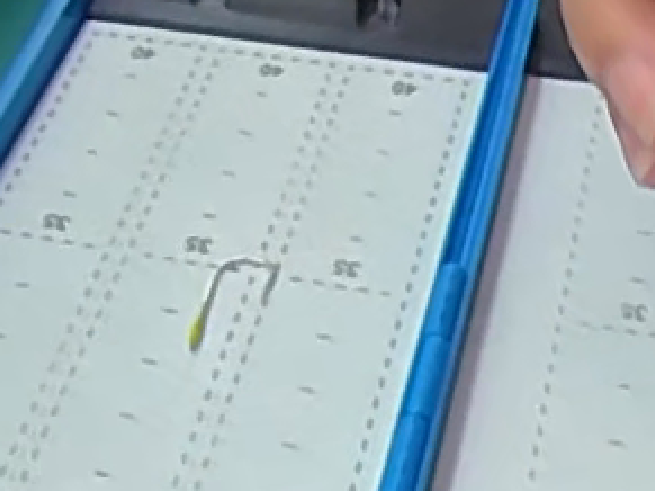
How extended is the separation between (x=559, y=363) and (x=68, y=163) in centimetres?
9.5

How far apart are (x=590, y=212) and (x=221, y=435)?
0.239 feet

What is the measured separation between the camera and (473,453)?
18.3 centimetres

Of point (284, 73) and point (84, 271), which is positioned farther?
point (284, 73)

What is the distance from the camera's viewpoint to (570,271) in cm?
20.4

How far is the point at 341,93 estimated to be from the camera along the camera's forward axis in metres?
0.234

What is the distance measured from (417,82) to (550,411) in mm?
75

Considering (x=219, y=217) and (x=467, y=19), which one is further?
(x=467, y=19)

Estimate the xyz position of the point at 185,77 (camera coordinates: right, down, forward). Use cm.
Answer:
(-2.7, -3.2, 24.0)

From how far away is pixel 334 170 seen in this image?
0.222 metres

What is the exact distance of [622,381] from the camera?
190 mm

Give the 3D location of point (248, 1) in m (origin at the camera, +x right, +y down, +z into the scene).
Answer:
(-0.015, -0.048, 0.247)

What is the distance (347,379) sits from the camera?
0.194m

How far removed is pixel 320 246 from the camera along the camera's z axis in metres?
0.211

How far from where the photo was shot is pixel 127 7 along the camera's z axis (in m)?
0.251

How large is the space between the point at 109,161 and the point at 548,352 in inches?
3.41

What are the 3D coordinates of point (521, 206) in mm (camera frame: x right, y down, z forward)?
(33, -7, 213)

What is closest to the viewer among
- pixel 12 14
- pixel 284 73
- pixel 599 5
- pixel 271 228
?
pixel 599 5

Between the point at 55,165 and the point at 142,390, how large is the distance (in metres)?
0.052

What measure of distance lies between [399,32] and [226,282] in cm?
6.5

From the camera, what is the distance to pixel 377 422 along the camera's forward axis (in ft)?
0.618

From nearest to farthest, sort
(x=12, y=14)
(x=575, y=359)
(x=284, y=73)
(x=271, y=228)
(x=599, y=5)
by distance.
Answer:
(x=599, y=5), (x=575, y=359), (x=271, y=228), (x=284, y=73), (x=12, y=14)

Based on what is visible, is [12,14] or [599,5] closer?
[599,5]
